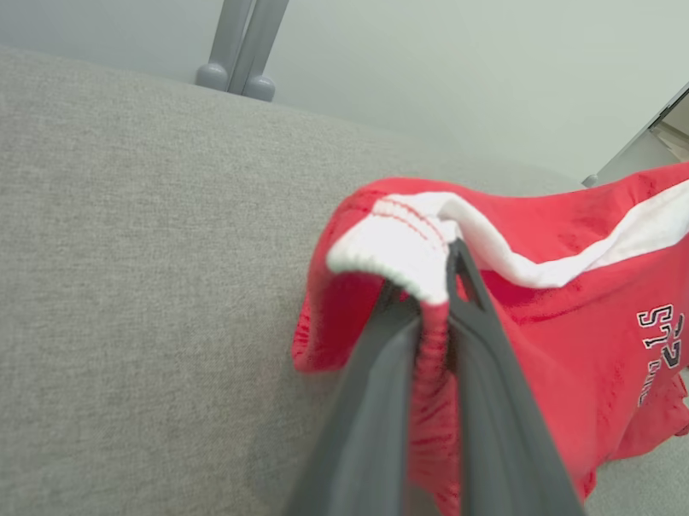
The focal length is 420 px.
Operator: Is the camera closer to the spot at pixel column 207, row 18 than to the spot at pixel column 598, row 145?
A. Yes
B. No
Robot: A
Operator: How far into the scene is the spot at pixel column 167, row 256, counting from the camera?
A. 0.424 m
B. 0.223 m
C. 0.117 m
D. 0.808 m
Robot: B
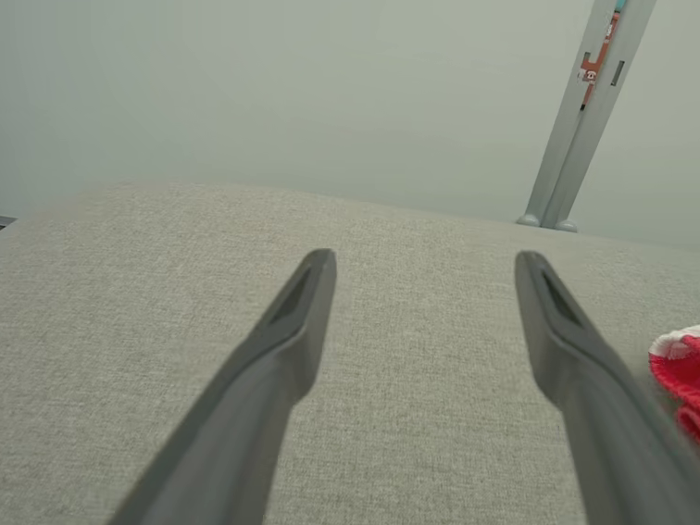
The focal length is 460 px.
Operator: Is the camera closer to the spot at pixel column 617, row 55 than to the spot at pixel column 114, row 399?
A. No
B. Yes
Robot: A
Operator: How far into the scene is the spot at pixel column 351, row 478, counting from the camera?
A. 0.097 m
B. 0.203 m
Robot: B
